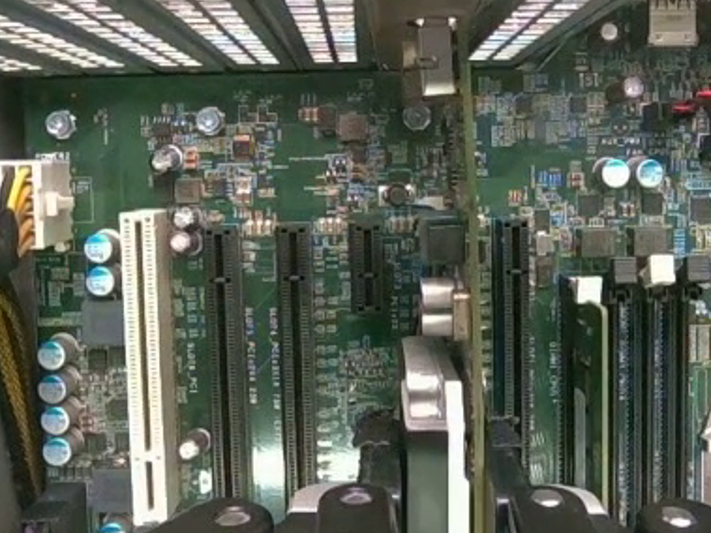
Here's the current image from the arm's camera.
The vector from the motherboard at (308, 151) to the gpu at (432, 408) has a length of 9.8 cm.
From the viewpoint of this photo, the gpu at (432, 408) is 13.5 cm away.
The camera depth at the spot at (364, 327) is 21.5 cm.
